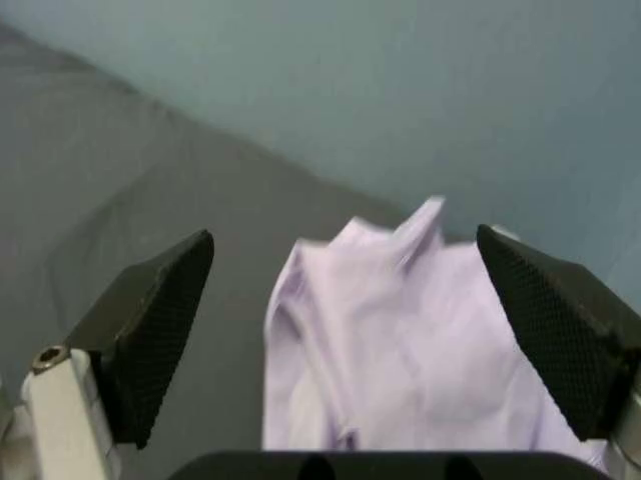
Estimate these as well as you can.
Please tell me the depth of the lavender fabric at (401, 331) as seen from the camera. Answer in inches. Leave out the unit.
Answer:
10.8
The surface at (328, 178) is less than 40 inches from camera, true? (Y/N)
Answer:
Y.
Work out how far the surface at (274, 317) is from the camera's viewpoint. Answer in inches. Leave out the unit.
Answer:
11.8
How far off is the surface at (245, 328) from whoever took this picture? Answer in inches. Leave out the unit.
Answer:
13.9
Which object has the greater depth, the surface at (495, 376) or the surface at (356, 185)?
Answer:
surface at (356, 185)
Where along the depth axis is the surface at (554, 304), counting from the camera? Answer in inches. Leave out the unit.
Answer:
3.3
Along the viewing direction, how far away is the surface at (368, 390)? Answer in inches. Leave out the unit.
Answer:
9.2
